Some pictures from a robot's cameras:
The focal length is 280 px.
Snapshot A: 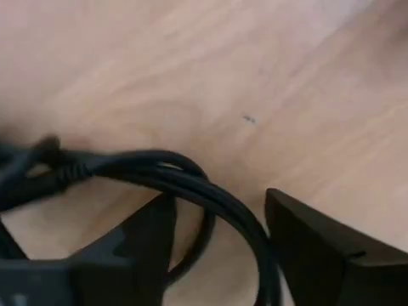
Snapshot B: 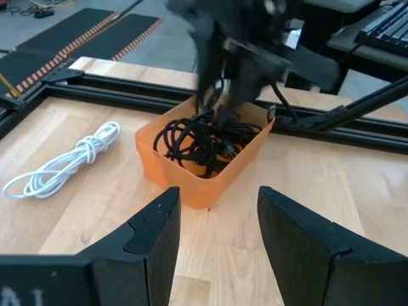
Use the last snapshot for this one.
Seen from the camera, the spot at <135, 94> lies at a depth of 51.3 centimetres.
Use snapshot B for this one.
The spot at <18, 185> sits 35.0 centimetres from the camera.
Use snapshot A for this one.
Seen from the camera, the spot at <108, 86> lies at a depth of 10.6 centimetres.
